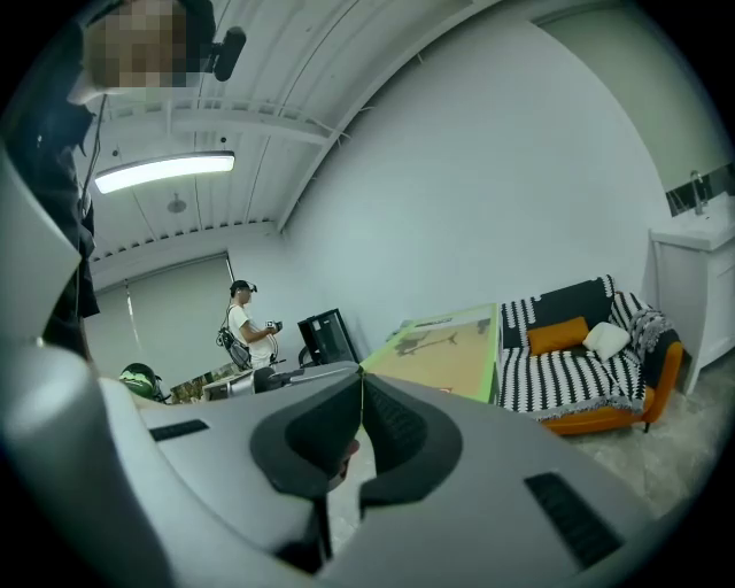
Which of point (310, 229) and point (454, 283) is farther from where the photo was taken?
point (310, 229)

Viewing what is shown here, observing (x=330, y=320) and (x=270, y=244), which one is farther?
(x=270, y=244)

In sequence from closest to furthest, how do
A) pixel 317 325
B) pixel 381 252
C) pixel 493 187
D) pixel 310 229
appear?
pixel 493 187 → pixel 381 252 → pixel 317 325 → pixel 310 229

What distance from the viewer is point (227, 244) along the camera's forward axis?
6.837 ft

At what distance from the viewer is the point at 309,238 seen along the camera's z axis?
2.196 m

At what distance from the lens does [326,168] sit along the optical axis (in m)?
1.640

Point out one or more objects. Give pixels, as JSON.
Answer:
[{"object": "sofa", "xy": [587, 356]}, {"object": "book", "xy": [442, 346]}]

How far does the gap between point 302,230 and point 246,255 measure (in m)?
0.939

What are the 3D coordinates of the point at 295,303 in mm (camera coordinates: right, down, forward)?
(-1086, 156, 2532)

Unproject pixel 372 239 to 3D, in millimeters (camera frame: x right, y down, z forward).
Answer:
(47, -488, 1534)

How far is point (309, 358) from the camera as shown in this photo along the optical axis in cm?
248.6

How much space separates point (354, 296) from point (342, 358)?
70.3 centimetres

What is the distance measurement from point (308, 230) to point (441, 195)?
1709mm

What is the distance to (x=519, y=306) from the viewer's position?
0.859 metres

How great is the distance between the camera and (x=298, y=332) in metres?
2.472

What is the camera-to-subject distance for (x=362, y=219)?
5.076ft

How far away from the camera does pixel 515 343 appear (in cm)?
87.2

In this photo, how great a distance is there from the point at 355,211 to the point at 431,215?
0.750 m
